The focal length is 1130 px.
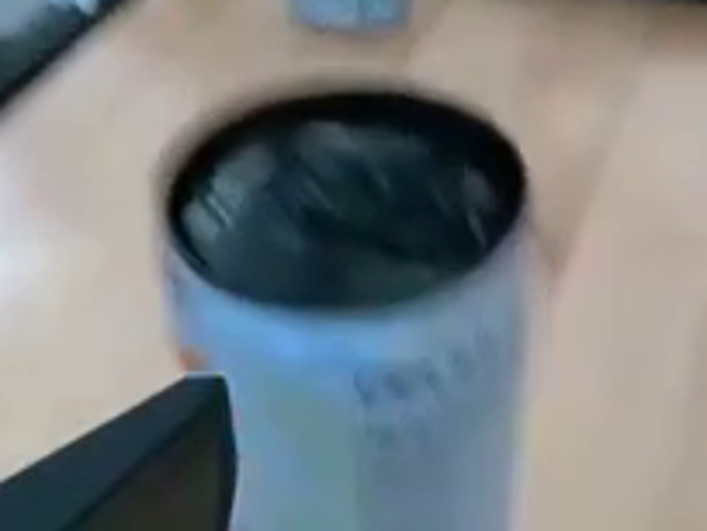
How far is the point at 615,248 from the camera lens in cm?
38.6

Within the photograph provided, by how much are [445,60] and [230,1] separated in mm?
110

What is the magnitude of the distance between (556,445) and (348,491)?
163 mm

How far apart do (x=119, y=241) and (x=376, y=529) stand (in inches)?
9.48

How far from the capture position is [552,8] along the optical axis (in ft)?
1.698

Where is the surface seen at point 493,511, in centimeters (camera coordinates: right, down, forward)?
(2.4, 4.2, 19.2)

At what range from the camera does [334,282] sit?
157 millimetres

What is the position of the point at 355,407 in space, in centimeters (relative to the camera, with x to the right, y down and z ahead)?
(0.1, 2.0, 16.0)

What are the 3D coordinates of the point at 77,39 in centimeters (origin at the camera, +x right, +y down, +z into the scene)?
(-11.6, -9.7, 50.2)

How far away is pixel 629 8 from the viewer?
1.694 ft

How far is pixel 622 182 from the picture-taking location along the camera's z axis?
1.364 feet

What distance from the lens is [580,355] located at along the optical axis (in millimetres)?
349

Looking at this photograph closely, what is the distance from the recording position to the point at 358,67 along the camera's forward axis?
480 millimetres

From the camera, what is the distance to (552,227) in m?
0.397

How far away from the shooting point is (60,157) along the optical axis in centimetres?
43.7

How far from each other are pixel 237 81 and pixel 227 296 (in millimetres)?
331
